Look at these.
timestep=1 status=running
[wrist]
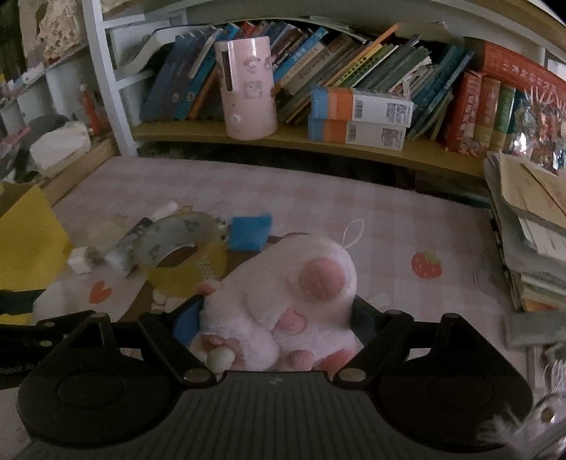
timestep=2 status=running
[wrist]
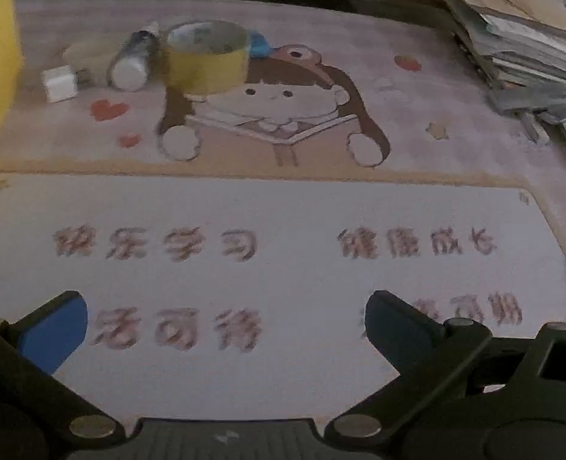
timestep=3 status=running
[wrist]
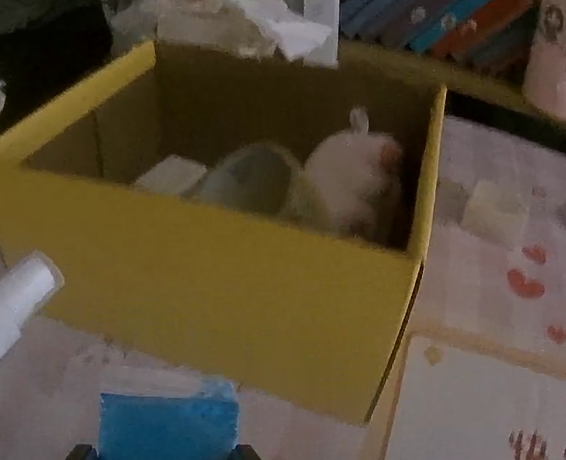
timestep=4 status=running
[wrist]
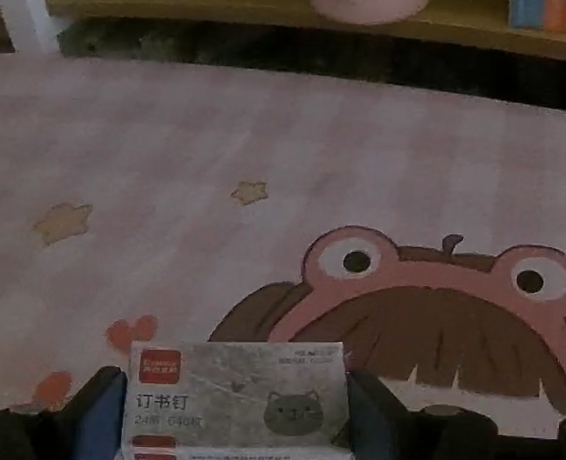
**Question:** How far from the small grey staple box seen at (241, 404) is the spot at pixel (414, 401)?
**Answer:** Roughly 14.4 cm.

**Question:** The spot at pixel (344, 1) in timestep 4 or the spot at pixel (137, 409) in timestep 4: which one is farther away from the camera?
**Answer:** The spot at pixel (344, 1) in timestep 4 is deeper.

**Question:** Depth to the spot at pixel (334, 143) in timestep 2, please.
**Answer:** The camera is 39.4 cm from the spot at pixel (334, 143) in timestep 2.

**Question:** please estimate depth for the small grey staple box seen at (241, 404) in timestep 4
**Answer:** Roughly 13.8 cm.

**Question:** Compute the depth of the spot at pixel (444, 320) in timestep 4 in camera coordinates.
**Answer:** The camera is 29.0 cm from the spot at pixel (444, 320) in timestep 4.

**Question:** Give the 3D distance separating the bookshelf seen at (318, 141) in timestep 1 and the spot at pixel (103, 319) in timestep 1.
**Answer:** About 37.6 cm apart.

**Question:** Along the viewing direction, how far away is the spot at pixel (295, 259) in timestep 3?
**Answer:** I'd say 22.4 cm.

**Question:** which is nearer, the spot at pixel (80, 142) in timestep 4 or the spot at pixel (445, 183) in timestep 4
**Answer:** The spot at pixel (445, 183) in timestep 4 is nearer the lens.

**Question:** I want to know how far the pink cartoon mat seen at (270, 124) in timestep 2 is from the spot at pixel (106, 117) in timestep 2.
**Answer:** That's roughly 14.8 cm.

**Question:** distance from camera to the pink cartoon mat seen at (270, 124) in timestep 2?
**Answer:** Roughly 39.7 cm.

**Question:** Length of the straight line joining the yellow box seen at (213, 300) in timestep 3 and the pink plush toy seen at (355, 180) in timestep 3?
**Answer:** It's about 14.8 cm.

